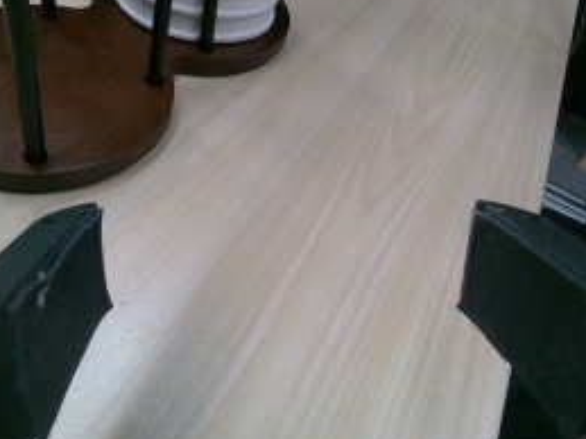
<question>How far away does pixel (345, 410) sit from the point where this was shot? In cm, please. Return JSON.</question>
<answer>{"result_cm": 16.0}</answer>
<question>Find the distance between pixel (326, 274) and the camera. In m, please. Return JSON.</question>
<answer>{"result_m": 0.189}</answer>
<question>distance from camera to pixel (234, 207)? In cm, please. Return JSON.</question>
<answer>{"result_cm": 19.4}</answer>
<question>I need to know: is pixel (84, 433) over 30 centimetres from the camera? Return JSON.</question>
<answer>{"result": false}</answer>
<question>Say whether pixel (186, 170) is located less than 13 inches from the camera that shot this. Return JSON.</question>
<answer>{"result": true}</answer>
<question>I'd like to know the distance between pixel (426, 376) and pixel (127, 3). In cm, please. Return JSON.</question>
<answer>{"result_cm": 20.8}</answer>
